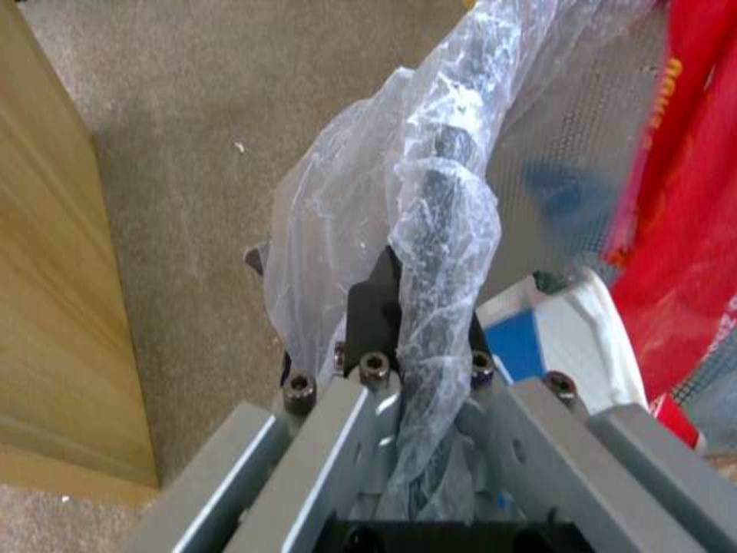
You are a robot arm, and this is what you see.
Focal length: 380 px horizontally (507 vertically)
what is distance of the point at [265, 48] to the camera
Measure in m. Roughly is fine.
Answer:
0.59 metres.
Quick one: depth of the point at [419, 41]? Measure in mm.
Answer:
633 millimetres.
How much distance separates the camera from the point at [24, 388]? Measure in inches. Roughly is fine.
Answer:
9 inches.
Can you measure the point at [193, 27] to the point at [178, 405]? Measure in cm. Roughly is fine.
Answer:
45 centimetres.
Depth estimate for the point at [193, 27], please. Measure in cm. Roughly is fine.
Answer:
59 centimetres.
